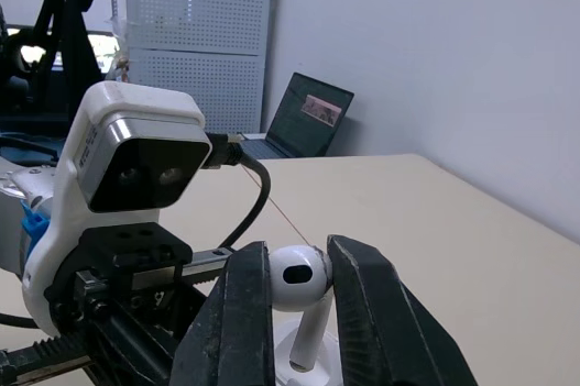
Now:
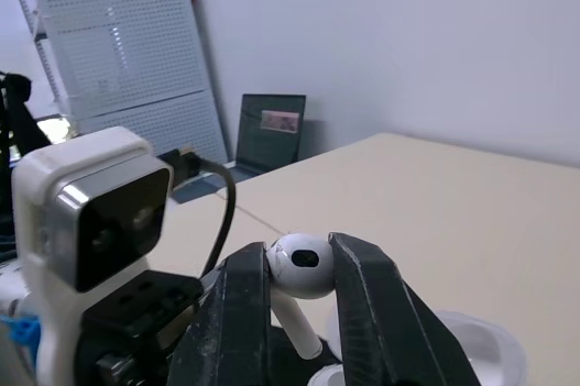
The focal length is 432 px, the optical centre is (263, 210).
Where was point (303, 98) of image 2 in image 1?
[350, 95]
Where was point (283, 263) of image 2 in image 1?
moved
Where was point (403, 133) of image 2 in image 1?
[435, 161]
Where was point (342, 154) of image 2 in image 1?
[371, 163]
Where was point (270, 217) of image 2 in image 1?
[285, 203]
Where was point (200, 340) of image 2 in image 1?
on the gripper
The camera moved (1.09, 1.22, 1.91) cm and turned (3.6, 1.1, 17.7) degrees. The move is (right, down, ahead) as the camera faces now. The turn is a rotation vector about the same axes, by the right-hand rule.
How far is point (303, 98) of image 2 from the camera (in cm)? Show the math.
Match in image 1: (350, 95)
Lens distortion: small
Corrected for the turn = (350, 95) rotated by (-3.6, -1.1, -17.7) degrees = (306, 104)
Shift in y = 104 - 98 = 6 px, too small to triangulate
Estimated depth ≈ 109.8 cm
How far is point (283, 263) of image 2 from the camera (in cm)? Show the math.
Match in image 1: it moved, so can't triangulate
Estimated depth ≈ 9.5 cm
